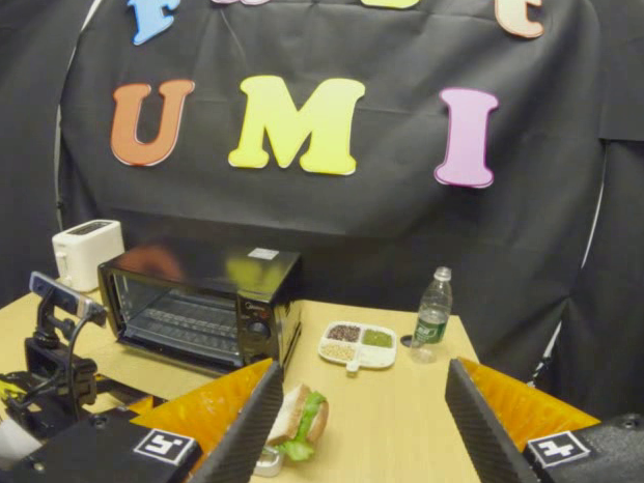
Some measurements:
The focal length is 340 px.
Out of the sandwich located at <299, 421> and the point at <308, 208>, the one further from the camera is the point at <308, 208>.
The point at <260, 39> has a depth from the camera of 772 mm.
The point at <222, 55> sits 794 mm from the camera.
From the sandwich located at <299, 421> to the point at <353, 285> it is 559 mm.
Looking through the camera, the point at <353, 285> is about 895 mm away.
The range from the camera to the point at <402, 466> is 343 mm.
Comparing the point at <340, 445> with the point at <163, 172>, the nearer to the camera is the point at <340, 445>.
